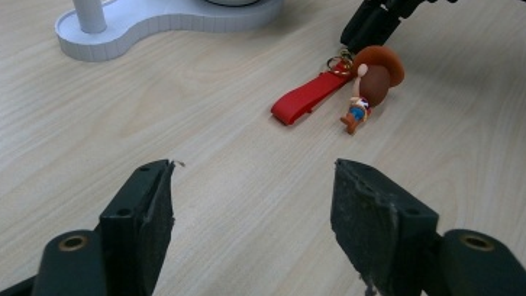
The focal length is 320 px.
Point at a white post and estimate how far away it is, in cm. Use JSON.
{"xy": [90, 10], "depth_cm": 23.8}
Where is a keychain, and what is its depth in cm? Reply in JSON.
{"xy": [376, 68], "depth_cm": 23.5}
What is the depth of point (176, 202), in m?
0.182
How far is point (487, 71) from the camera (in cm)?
30.4
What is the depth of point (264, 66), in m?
0.270
